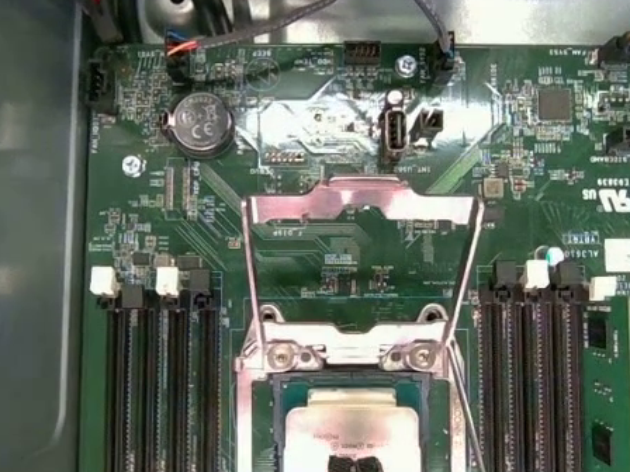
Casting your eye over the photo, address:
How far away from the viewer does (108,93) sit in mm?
192

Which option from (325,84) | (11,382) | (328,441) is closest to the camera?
(11,382)

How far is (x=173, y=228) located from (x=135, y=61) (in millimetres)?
61

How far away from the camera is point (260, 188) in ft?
0.632

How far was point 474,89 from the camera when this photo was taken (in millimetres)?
196

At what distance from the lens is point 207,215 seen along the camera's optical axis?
0.630 feet

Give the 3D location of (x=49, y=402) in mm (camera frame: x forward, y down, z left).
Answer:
(172, 52, 82)

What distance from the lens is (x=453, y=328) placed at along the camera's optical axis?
7.13 inches

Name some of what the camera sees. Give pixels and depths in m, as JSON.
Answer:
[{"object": "green board", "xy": [339, 245], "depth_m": 0.190}]

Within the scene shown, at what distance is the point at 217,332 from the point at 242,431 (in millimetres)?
34

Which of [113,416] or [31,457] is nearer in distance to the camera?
[31,457]

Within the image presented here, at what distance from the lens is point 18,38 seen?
0.515 ft

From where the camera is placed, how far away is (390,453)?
17.4 centimetres

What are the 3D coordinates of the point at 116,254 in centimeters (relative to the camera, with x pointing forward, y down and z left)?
(19.1, 0.7, 6.8)

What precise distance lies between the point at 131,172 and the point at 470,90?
0.121 m

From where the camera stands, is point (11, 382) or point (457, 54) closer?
point (11, 382)

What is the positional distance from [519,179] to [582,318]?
0.168 feet

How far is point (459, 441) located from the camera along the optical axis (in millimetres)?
181
